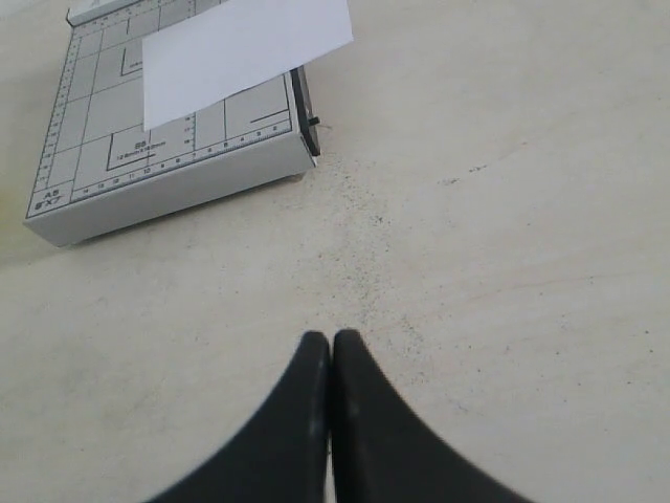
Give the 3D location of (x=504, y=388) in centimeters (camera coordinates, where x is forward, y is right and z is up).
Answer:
(21.7, 7.1, -6.6)

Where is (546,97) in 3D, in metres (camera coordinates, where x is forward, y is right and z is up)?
(0.290, 0.119, 0.073)

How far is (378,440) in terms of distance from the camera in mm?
74

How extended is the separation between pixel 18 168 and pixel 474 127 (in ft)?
1.14

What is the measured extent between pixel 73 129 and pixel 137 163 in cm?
7.5

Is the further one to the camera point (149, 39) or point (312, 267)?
point (149, 39)

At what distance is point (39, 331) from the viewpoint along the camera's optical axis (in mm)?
310

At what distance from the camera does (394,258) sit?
0.869 ft

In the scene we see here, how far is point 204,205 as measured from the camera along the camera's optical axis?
1.068 ft

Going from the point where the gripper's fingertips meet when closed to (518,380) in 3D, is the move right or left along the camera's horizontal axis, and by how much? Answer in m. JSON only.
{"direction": "right", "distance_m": 0.078}

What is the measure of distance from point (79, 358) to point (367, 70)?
0.25 m

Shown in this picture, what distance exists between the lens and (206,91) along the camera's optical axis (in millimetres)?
327

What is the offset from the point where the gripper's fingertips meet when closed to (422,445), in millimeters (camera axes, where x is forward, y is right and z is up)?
(-47, 13, 2)

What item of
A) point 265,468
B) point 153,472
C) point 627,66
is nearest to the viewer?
point 265,468

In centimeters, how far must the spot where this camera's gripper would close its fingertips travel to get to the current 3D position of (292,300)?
15.1

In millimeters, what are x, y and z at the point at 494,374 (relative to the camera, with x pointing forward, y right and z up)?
(220, 68, -62)

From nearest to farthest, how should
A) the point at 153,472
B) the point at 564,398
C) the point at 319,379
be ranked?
the point at 319,379 < the point at 564,398 < the point at 153,472

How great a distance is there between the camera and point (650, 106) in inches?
10.54

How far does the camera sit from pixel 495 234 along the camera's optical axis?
0.837 ft

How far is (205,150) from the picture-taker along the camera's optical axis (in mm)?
296

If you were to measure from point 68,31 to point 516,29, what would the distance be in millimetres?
419

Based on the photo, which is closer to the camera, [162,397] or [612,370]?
[612,370]

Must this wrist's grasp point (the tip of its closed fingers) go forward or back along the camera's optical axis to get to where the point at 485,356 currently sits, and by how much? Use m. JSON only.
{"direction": "forward", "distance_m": 0.105}

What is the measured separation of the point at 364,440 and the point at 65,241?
310 millimetres

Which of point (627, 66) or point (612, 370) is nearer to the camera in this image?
point (612, 370)

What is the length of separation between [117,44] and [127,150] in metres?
0.12

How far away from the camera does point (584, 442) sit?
198 mm
